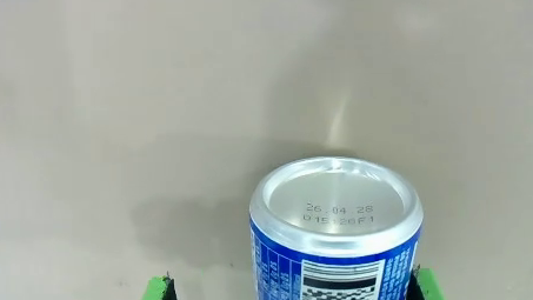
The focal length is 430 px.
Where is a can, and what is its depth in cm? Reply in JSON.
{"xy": [334, 220], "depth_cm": 12.5}
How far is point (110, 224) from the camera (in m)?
0.177
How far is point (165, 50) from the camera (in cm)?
13.8
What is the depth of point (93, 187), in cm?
16.9
